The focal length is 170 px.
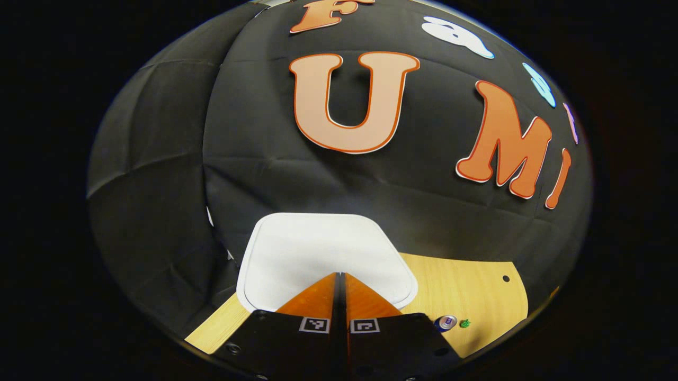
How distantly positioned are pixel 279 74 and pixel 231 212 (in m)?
0.604

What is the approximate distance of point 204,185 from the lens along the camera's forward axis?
1.664ft

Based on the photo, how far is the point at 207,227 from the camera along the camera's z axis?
538 mm

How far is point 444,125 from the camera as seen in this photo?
326 millimetres

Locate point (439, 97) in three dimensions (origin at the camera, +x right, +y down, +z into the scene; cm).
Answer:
(23.9, -26.2, 29.4)

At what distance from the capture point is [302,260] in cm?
20.0

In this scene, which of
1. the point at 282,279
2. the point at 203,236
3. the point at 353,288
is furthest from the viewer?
the point at 203,236

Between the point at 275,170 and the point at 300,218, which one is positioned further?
the point at 275,170

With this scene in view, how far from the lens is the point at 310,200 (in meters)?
0.560

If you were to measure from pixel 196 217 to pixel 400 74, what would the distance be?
837mm

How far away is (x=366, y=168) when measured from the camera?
444 millimetres

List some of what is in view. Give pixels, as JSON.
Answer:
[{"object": "green paper", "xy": [465, 323]}]

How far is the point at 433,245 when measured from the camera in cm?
54.0

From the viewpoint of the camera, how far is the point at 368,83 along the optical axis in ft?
1.117

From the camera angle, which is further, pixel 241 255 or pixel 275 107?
pixel 241 255

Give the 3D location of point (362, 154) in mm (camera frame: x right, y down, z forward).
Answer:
(59, -112, 427)

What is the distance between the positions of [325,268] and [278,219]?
0.464ft

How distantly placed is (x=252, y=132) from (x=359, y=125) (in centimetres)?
33.5
